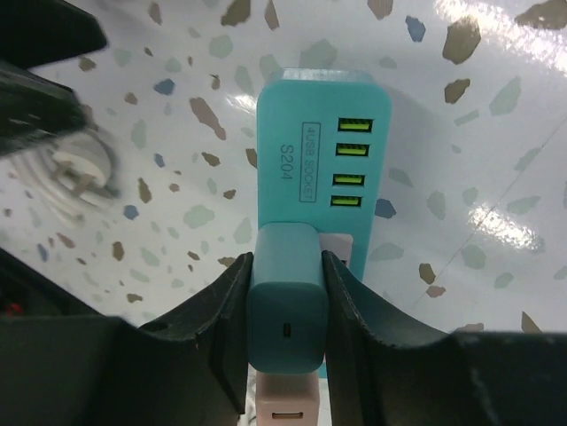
Q1. Estimate the camera's range to the teal plug seen at (283, 306).
A1. 11.4 cm

Q2. So how far away from us is the teal socket strip seen at (323, 142) in this picture?
A2. 12.8 cm

Q3. From the teal socket strip seen at (323, 142), how far is the teal plug seen at (283, 306)?
A3. 6.0 cm

Q4. How far off is the pink plug seen at (288, 404) from whoever took this picture?
A4. 14.1 cm

Q5. How far from the spot at (173, 150) is the pink plug seen at (288, 404)?
A5. 16.8 cm

Q6. Does the camera see the spot at (508, 276) at a greater distance than the spot at (337, 138)?
A6. Yep

Q7. I need to know which is nearer the camera, the spot at (147, 37) or the spot at (523, 88).
A7. The spot at (523, 88)

Q8. Under 9.7 cm from the camera, the spot at (434, 240)?
A8. Nope

